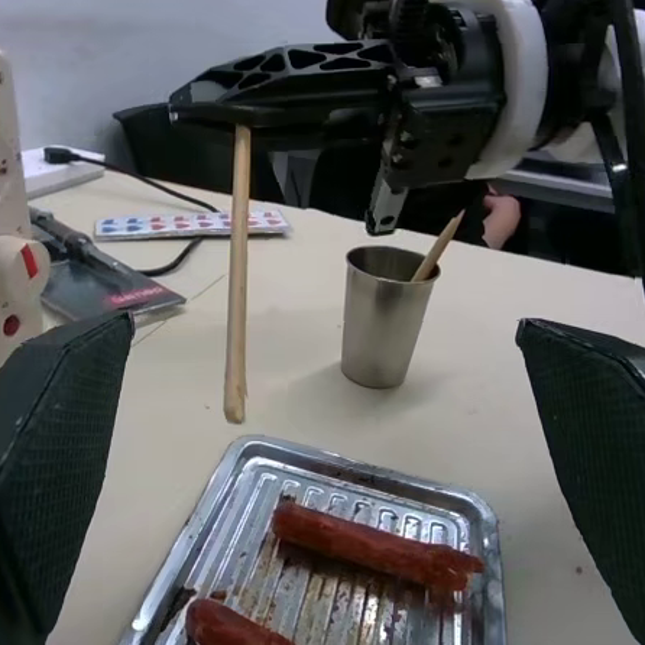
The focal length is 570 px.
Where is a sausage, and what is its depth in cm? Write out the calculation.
Location: (434, 566)
Edge pixels: (274, 512), (468, 580)
Apparent size = √((468 - 274)² + (580 - 512)²) = 206 px
True size ≈ 9.0 cm
Depth = focal length · true size / apparent size = 570 · 9.0 / 206 = 24.9 cm
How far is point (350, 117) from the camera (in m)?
0.195
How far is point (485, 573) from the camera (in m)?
0.258
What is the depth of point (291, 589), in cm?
24.6
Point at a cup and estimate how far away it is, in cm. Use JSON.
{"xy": [385, 305], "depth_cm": 38.8}
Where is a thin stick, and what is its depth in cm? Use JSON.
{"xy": [424, 272], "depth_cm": 38.0}
